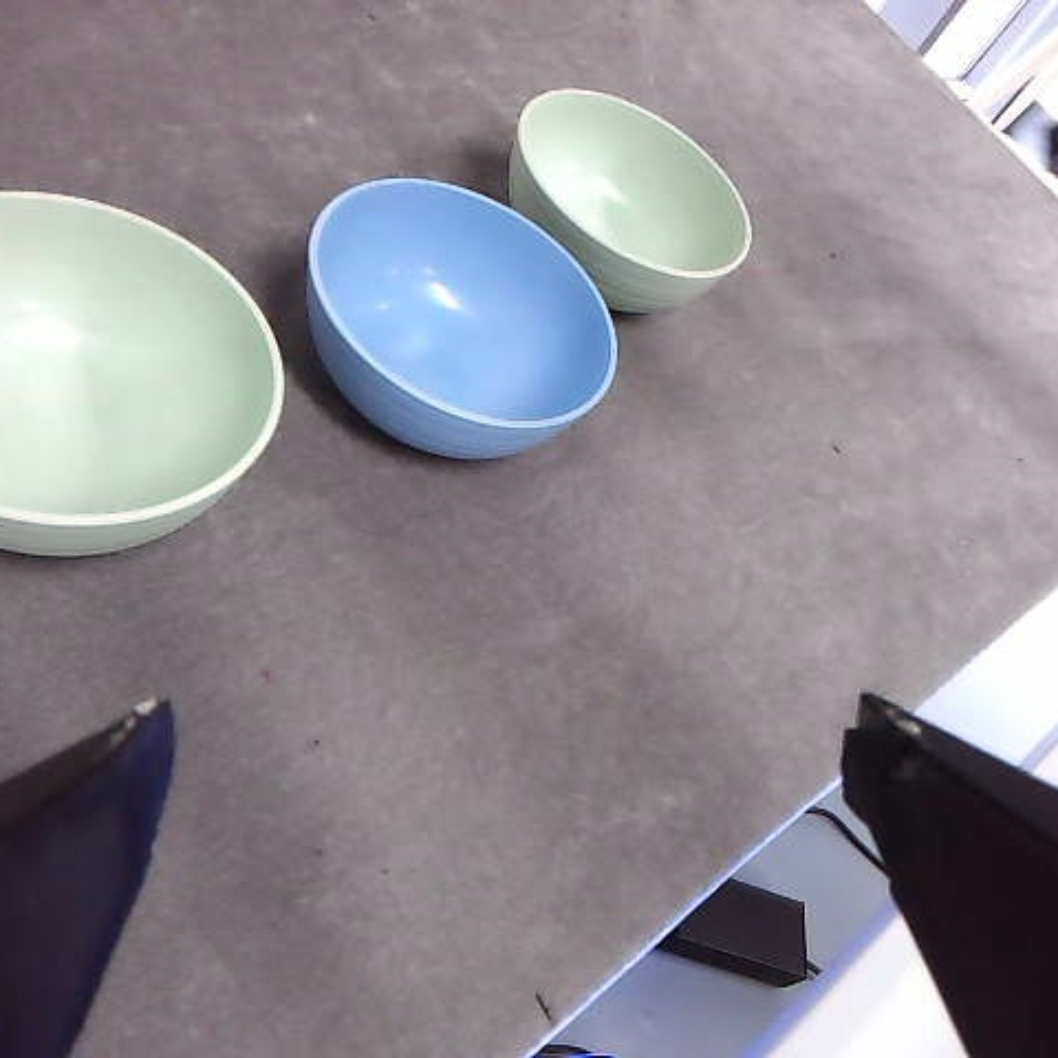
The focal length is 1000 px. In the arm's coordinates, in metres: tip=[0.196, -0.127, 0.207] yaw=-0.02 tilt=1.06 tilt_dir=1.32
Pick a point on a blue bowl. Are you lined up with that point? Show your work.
Blue bowl: pixel (461, 329)
Going straight down, the gripper lands at: (244, 1042)
Gap right in the image: about 0.050 m
Gap up in the image: about 0.308 m
Image right, in the arm's axes = (cos(yaw), sin(yaw)) = (cos(-0.02), sin(-0.02)) = (1.000, -0.020)
Image up, in the arm's axes = (-sin(yaw), cos(yaw)) = (0.020, 1.000)
Move = gap right * image right + gap up * image up = 0.050 * (1.000, -0.020) + 0.308 * (0.020, 1.000) = (0.056, 0.307) m
Target = tip + move = (0.196, -0.127) + (0.056, 0.307) = (0.252, 0.180) m
Distance to move = sqrt(0.056^2 + 0.307^2) = 0.312 m
Lined up (within 0.02 m)? 0.312 >= 0.02, so no
